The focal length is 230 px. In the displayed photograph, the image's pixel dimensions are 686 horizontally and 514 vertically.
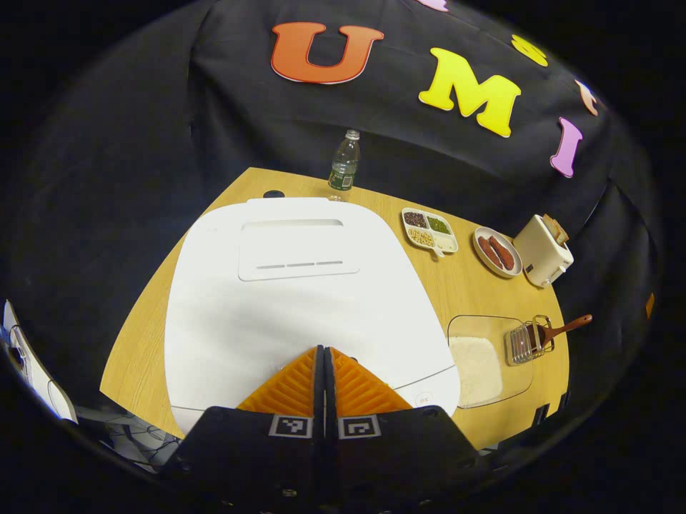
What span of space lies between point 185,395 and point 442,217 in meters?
0.717

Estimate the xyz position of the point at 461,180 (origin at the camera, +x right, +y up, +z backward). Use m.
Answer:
(0.420, 0.305, -0.681)

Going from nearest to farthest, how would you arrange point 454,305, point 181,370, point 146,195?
point 181,370 → point 454,305 → point 146,195

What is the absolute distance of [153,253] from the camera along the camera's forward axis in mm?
620

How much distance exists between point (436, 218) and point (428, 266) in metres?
0.227

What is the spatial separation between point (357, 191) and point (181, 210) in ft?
2.058

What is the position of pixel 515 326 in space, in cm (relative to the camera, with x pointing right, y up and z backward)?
(39.2, -17.4, -38.2)

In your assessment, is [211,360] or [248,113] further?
[248,113]

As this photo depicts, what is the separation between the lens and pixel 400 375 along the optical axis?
139mm

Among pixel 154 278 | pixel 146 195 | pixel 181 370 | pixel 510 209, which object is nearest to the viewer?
pixel 181 370

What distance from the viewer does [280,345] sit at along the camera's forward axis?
14.0cm

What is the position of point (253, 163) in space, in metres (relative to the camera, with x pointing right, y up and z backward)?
(-0.300, 0.366, -0.673)

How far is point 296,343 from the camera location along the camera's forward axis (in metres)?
0.144

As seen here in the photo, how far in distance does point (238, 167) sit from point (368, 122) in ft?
1.544

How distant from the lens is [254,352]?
0.433ft

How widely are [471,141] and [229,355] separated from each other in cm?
83.9

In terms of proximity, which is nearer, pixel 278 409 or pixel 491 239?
pixel 278 409

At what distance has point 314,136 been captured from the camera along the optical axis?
1.991 feet

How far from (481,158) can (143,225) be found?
1.160 metres

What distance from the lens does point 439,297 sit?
1.430 ft

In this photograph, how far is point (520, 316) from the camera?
1.445 ft

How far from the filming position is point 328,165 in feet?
2.226

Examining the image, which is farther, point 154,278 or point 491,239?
point 491,239
